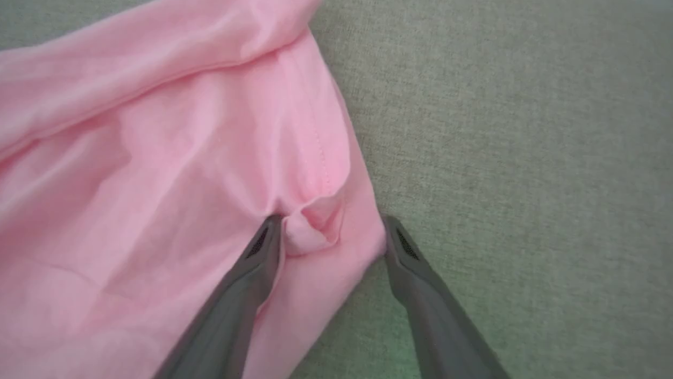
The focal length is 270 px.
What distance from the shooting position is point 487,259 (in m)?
0.104

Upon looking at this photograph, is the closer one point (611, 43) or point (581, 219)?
point (581, 219)

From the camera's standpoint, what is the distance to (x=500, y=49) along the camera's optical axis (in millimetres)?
133

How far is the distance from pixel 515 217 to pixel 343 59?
102mm

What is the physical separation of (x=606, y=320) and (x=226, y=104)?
0.178 m

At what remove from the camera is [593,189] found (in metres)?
0.115

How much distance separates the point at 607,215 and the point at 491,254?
5.9 cm

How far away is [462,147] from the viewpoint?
116 millimetres

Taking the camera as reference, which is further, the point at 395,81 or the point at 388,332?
the point at 395,81

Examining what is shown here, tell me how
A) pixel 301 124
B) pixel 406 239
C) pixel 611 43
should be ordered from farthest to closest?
pixel 611 43, pixel 301 124, pixel 406 239

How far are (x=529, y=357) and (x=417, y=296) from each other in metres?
0.063

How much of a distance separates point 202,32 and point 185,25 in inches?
0.42

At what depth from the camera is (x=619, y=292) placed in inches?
4.10

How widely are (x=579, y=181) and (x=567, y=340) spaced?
0.066m

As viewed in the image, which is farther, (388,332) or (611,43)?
(611,43)

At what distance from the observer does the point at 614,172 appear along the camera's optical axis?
118mm

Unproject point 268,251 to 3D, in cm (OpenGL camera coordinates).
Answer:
(-2.2, -2.0, -8.5)

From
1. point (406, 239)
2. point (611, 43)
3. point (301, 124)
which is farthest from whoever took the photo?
point (611, 43)

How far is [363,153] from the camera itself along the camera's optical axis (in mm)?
111

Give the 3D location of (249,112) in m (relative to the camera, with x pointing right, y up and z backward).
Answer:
(-0.038, 0.034, -0.116)

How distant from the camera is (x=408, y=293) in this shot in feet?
0.257

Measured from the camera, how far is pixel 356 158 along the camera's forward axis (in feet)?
0.343

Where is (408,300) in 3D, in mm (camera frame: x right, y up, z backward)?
(21, -32, -78)
